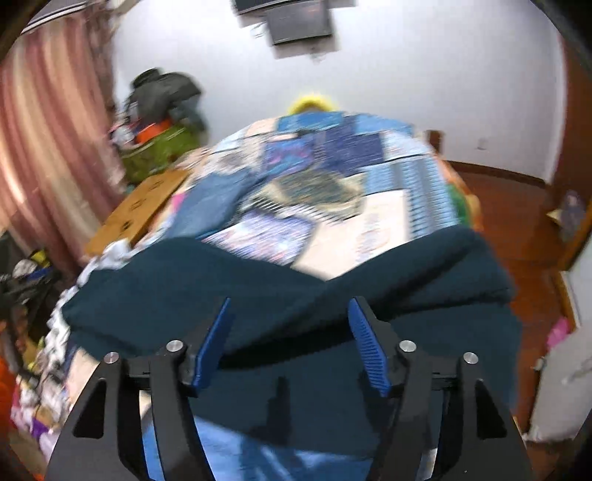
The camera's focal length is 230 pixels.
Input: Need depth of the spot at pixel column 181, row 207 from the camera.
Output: 54.7cm
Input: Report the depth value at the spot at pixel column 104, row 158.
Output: 134.1cm
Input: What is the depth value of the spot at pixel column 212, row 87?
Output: 136.3cm
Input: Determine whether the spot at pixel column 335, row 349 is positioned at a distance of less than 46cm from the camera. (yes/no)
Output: Yes
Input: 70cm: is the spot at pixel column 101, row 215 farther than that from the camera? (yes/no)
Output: Yes
